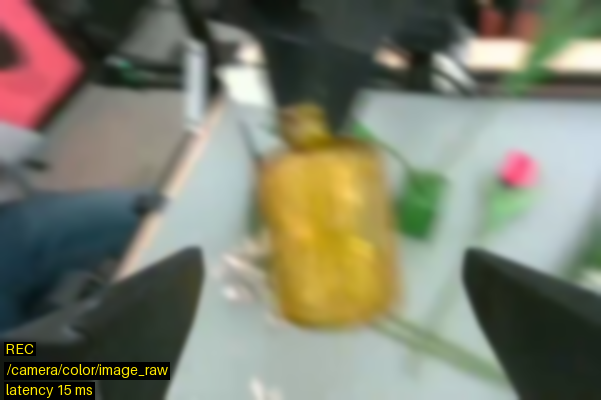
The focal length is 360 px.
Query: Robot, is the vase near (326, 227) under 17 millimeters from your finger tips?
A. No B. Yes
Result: A. No
